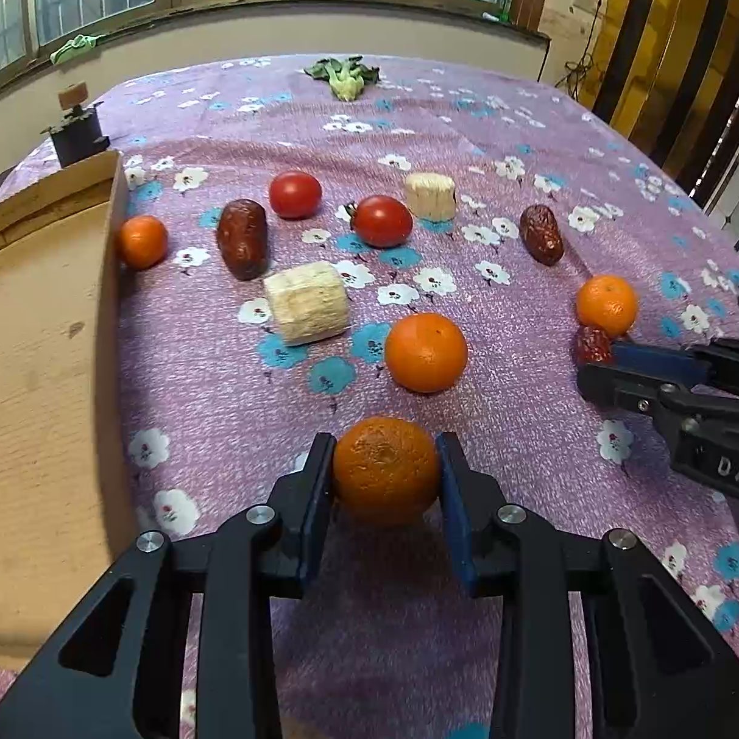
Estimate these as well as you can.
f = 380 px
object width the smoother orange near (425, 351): 1.3 inches
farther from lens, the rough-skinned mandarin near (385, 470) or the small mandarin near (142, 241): the small mandarin
